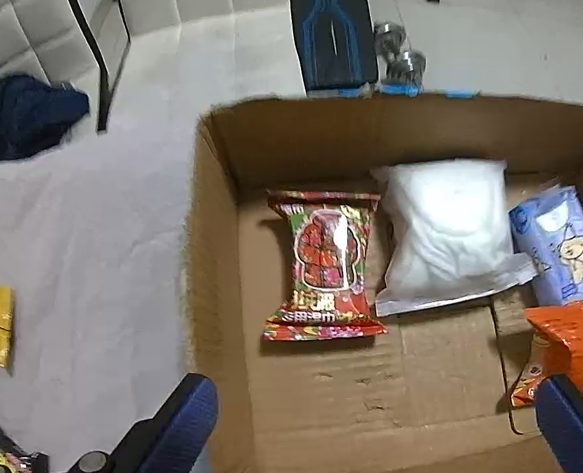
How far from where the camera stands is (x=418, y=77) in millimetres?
1193

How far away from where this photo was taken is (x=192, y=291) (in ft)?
0.678

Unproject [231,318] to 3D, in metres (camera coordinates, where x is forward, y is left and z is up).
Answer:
(0.269, 0.042, -0.055)

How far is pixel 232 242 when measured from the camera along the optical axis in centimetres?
30.1

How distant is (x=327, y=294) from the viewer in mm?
272

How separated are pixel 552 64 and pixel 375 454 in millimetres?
1699

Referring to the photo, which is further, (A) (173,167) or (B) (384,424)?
(A) (173,167)

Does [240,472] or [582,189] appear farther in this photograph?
[582,189]

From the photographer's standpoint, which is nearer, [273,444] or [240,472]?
[240,472]

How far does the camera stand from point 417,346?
288 millimetres

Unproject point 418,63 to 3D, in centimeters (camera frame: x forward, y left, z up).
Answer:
(117.7, -38.6, 56.6)

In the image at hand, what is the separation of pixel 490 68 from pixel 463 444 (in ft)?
4.741

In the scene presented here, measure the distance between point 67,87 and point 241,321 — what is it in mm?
805

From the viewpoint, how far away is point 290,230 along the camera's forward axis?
0.289m

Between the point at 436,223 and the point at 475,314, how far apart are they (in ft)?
0.295

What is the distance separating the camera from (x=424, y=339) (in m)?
0.289

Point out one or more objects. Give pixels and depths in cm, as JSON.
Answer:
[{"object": "open cardboard box", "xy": [218, 233], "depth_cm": 26.5}, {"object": "light blue tissue pack", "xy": [559, 240], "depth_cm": 27.1}, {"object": "red patterned packet", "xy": [324, 266], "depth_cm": 27.8}, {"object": "white soft bag", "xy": [447, 229], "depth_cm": 25.9}, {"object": "orange packet", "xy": [565, 345], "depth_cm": 22.4}]

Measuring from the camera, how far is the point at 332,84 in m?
1.184
